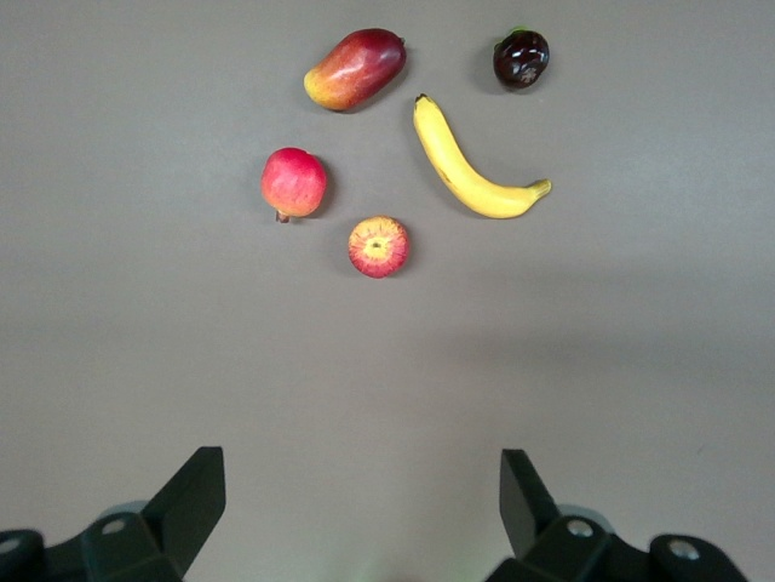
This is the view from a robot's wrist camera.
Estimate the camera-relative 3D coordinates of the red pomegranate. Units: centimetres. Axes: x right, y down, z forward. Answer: (-11.0, -12.8, 52.9)
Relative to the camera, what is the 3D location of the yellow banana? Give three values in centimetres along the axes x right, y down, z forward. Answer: (8.8, -14.0, 54.9)
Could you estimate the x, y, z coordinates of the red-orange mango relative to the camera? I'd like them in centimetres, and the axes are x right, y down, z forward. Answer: (-4.2, -25.4, 52.2)
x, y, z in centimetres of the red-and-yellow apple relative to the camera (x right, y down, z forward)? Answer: (-1.5, -5.7, 54.0)
